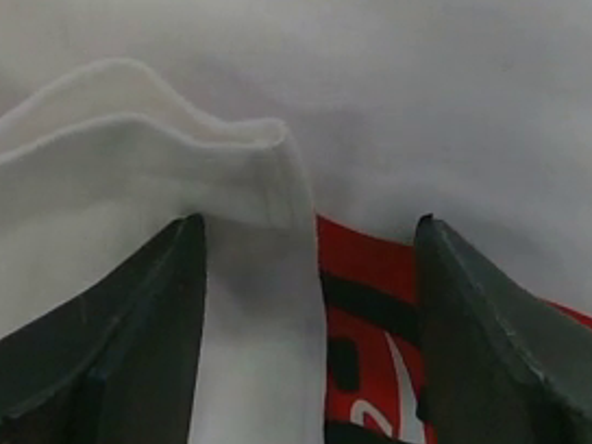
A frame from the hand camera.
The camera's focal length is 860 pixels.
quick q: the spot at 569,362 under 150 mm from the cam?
Yes

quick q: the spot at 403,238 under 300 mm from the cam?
Yes

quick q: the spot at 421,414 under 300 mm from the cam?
Yes

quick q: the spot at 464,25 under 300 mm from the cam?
Yes

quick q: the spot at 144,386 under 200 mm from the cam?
Yes

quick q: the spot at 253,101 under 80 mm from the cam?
No

